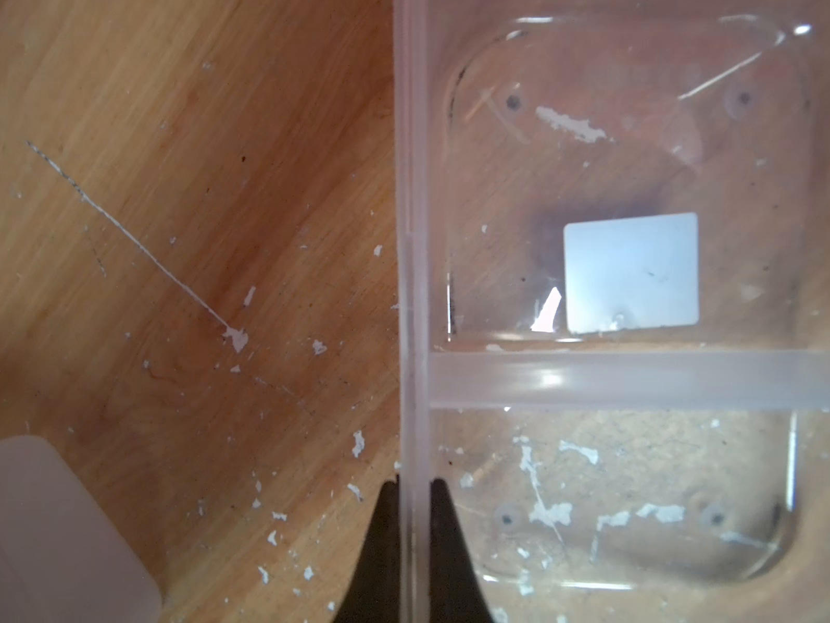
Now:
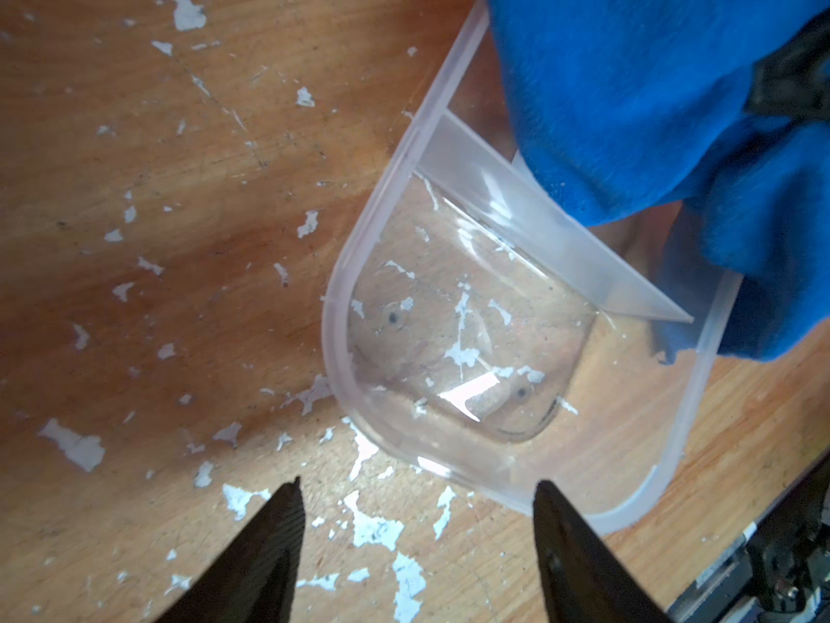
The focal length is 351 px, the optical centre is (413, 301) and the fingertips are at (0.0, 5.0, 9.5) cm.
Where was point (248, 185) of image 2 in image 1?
[309, 433]
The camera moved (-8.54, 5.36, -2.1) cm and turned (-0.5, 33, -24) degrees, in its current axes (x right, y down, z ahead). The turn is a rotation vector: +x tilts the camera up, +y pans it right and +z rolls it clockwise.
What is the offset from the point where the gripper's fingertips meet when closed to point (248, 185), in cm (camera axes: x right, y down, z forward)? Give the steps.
In image 1: (309, 433)
Lens distortion: small
Without the rotation = (309, 433) rotated by (0.5, -33, 24) degrees = (-76, 360)
Disparity in x = -76 - 248 = -324 px
Pixels from centre = -76 - 413 = -489 px
Depth = (focal length · move right - pixels from centre · move ahead) / disparity = (351 · (-8.54) - (-489) · (-2.1)) / (-324) = (-2997.54 - 1026.9) / (-324) = -4024.44 / (-324) = 12.4 cm
Right of the camera ≈ -5.9 cm
Down from the camera ≈ -3.8 cm
From the fingertips = (right, down, depth) - fingertips = (-5.9, -3.8, 12.4) - (0.0, 5.0, 9.5) = (-5.9, -8.8, 2.9) cm
Between the fingers? no
